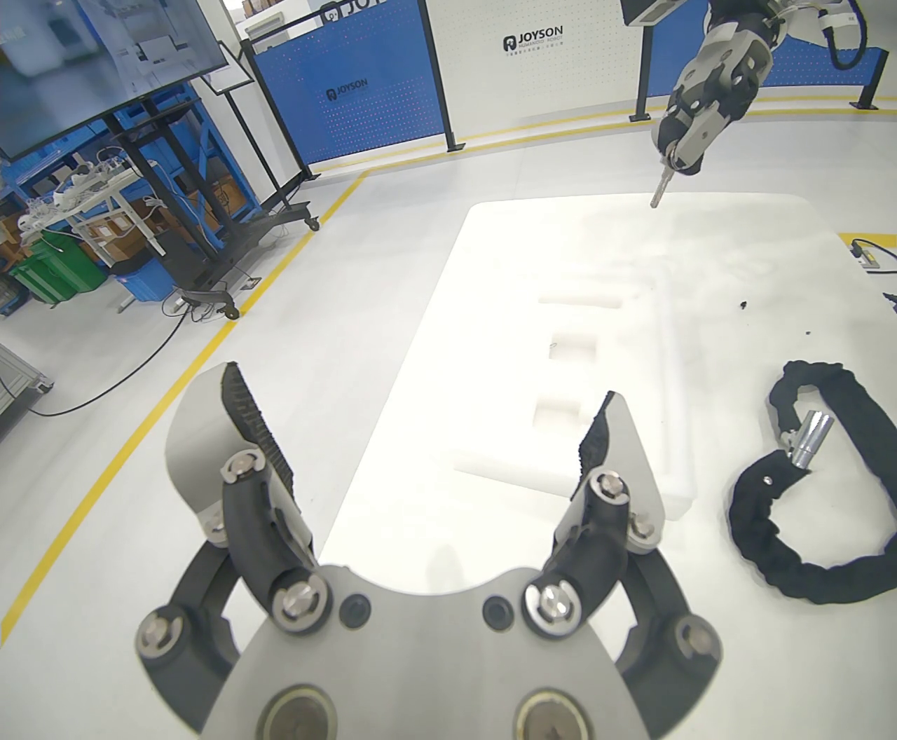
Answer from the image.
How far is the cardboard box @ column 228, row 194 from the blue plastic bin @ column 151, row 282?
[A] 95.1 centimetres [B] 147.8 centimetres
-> [A]
